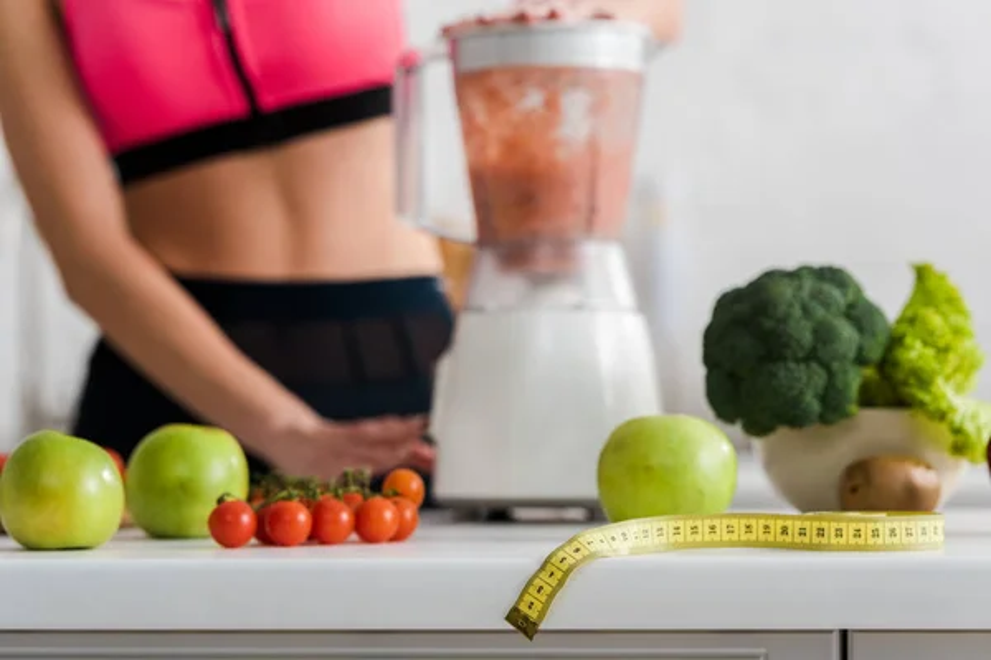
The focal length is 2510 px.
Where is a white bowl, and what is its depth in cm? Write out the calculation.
Pixel: (846, 446)
Opposite edges: (762, 466), (947, 441)
Span in the image = √((947 − 762)² + (466 − 441)²) = 187 px
Physical span ≈ 12.3 cm
Distance = focal length × physical span ÷ span in the image = 2510 × 12.3 ÷ 187 = 165.1 cm
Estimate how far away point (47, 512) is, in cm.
148.2
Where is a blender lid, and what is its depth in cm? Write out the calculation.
Pixel: (552, 45)
Opposite edges: (450, 45), (658, 43)
Span in the image = √((658 − 450)² + (45 − 43)²) = 208 px
Physical span ≈ 14.8 cm
Distance = focal length × physical span ÷ span in the image = 2510 × 14.8 ÷ 208 = 178.6 cm
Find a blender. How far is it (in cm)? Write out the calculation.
Pixel: (537, 254)
Opposite edges: (527, 507), (537, 22)
Span in the image = √((537 − 527)² + (507 − 22)²) = 485 px
Physical span ≈ 34.2 cm
Distance = focal length × physical span ÷ span in the image = 2510 × 34.2 ÷ 485 = 177.0 cm
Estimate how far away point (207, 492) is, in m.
1.584
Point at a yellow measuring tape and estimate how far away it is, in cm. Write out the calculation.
Pixel: (720, 535)
Opposite edges: (529, 581), (942, 515)
Span in the image = √((942 − 529)² + (581 − 515)²) = 418 px
Physical span ≈ 24.1 cm
Distance = focal length × physical span ÷ span in the image = 2510 × 24.1 ÷ 418 = 144.7 cm
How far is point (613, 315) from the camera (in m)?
1.738
